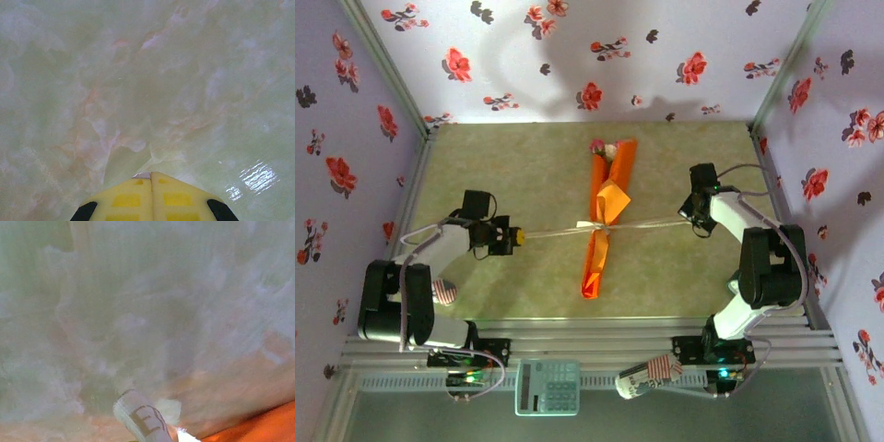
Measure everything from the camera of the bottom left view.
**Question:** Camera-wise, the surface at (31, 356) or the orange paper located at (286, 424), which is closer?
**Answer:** The surface at (31, 356)

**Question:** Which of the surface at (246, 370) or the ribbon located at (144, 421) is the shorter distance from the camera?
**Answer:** The ribbon located at (144, 421)

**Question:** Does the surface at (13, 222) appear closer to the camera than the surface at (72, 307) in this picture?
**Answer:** Yes

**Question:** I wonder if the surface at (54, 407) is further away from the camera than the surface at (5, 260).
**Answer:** Yes

